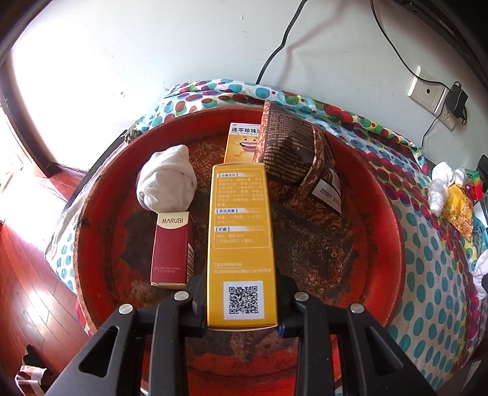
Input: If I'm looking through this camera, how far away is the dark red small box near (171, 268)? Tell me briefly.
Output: Close to 12.9 centimetres.
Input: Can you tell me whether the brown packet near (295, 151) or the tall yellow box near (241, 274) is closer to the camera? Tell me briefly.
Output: That would be the tall yellow box.
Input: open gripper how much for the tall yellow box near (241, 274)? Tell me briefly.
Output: I'd put it at 3.0 centimetres.
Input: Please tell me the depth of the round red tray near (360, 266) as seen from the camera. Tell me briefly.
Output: I'd say 15.9 centimetres.
